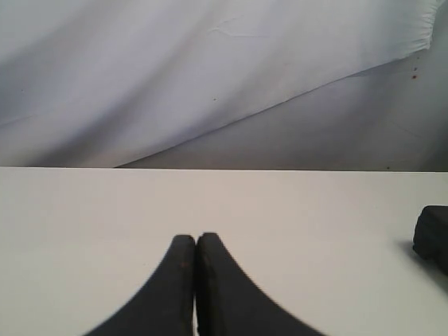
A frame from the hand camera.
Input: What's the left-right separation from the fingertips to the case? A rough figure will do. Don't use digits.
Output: Right by two hundred seventy-eight millimetres
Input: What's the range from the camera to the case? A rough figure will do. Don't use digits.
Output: Four hundred fifty-eight millimetres
